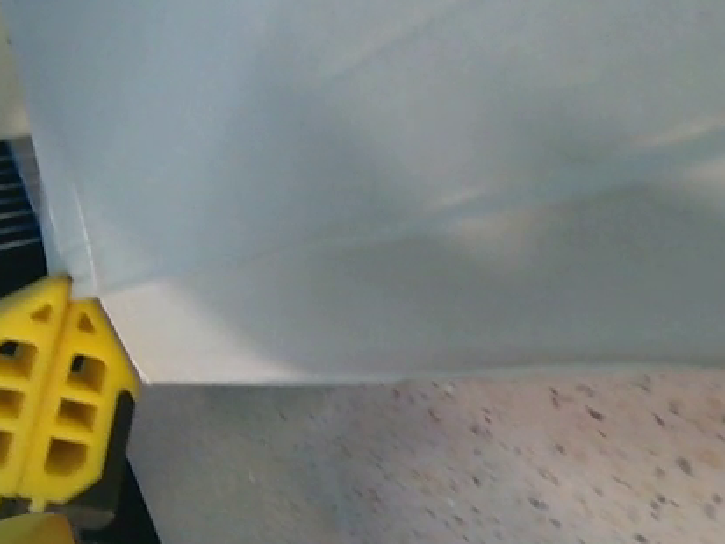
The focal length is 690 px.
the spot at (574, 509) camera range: 0.166 m.
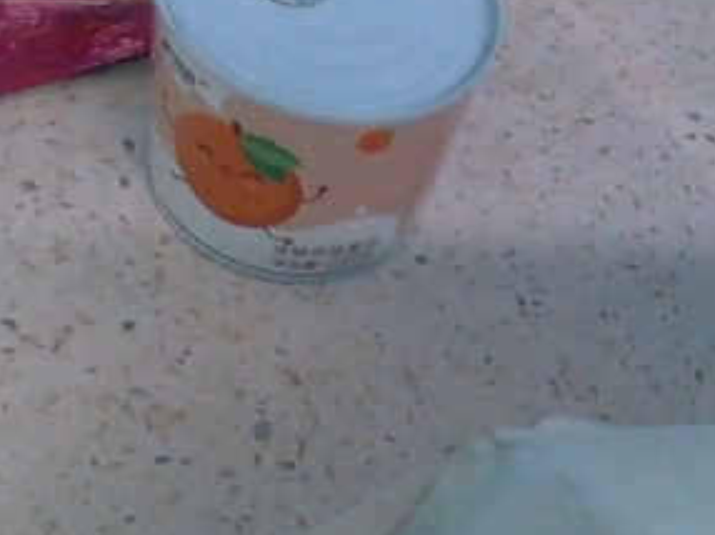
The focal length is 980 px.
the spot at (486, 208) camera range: 0.262 m.
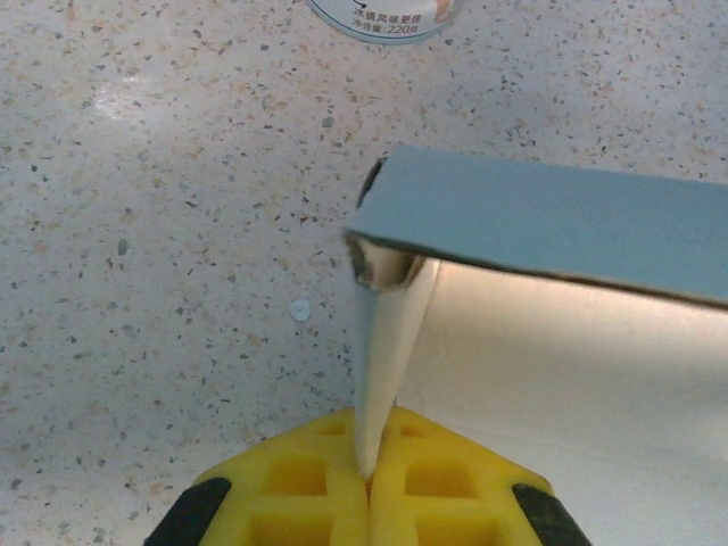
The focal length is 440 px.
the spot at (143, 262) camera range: 0.149 m.
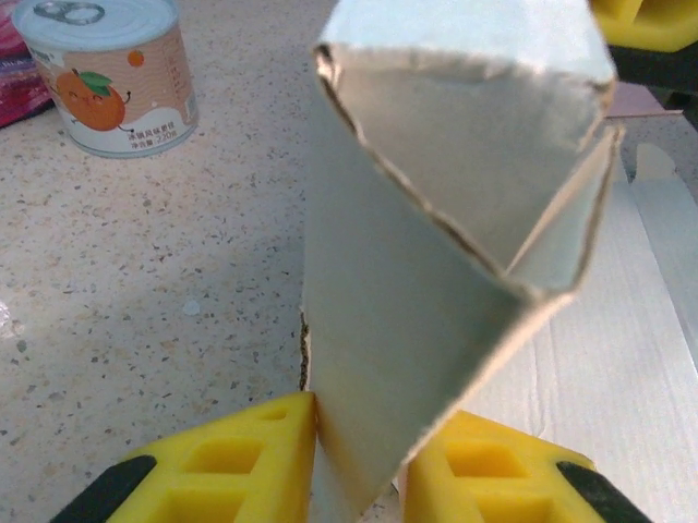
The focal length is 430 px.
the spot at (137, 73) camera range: 0.206 m.
